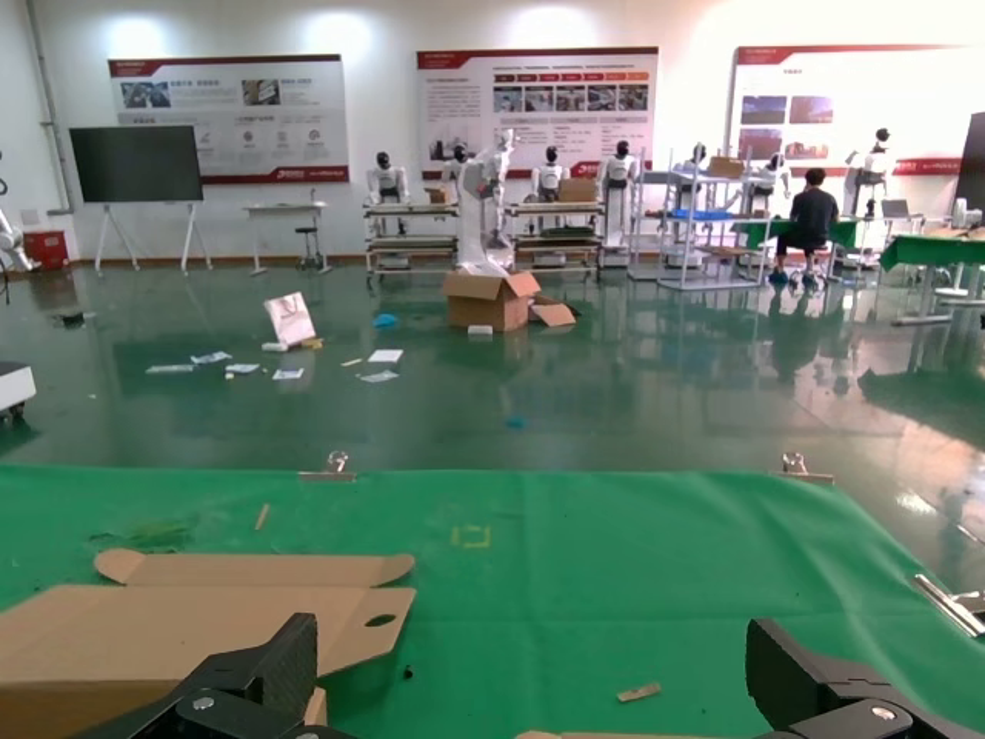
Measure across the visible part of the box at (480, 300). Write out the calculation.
True size: about 59.4 cm
Opposite edges: (448, 300), (528, 302)
Size in pixels = sqrt((528 - 448)^2 + (302 - 300)^2) = 80 px
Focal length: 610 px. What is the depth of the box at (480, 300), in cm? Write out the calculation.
Depth = focal length * true size / size in pixels = 610 * 59.4 / 80 = 452.9 cm
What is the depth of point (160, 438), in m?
2.761
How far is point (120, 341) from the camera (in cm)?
429.5
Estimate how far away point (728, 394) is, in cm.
336.1
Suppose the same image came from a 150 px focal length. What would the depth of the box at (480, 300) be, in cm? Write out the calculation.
Depth = focal length * true size / size in pixels = 150 * 59.4 / 80 = 111.4 cm
